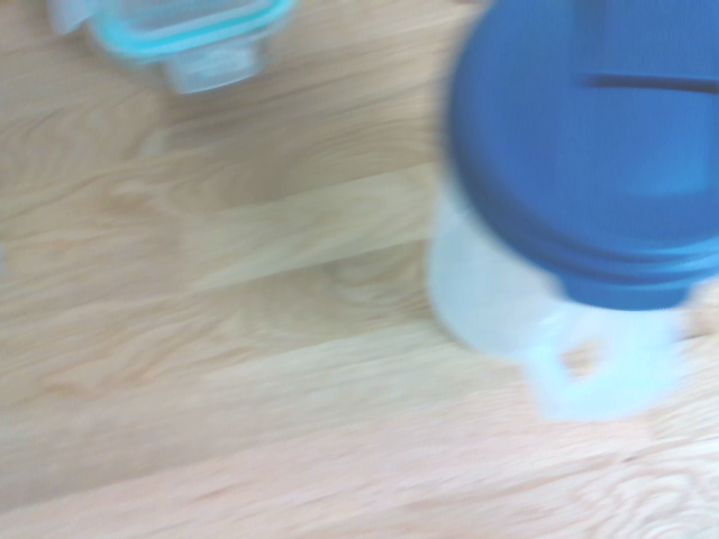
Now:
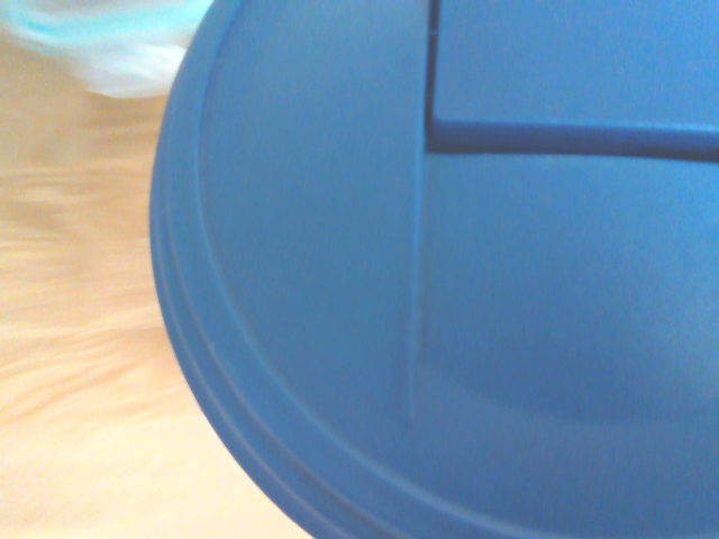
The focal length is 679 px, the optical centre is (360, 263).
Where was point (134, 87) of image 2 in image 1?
[205, 87]
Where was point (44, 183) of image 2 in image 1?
[131, 176]
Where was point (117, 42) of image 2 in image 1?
[193, 49]
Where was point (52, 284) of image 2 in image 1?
[149, 258]
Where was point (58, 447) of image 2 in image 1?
[172, 390]
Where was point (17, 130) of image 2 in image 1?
[102, 135]
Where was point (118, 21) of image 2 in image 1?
[194, 32]
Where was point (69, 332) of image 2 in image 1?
[169, 296]
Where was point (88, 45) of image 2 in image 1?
[169, 54]
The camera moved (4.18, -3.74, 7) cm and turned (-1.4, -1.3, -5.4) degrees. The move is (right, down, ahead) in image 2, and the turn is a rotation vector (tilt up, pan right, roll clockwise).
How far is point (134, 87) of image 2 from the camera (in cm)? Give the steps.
Match in image 1: (205, 87)
Lens distortion: small
Corrected for the turn = (205, 87) rotated by (1.4, 1.3, 5.4) degrees = (238, 57)
Shift in x = 238 - 134 = 104 px
Pixels from centre = 238 - 360 = -122 px
Depth = (focal length · move right - pixels from centre · move ahead) / shift = (679 · 4.18 - (-122) · 7) / 104 = (2838.22 - (-854)) / 104 = 3692.22 / 104 = 35.5 cm
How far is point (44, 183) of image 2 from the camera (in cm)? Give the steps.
Match in image 1: (131, 176)
Lens distortion: small
Corrected for the turn = (131, 176) rotated by (1.4, 1.3, 5.4) degrees = (157, 139)
Shift in x = 157 - 44 = 113 px
Pixels from centre = 157 - 360 = -203 px
Depth = (focal length · move right - pixels from centre · move ahead) / shift = (679 · 4.18 - (-203) · 7) / 113 = (2838.22 - (-1421)) / 113 = 4259.22 / 113 = 37.7 cm
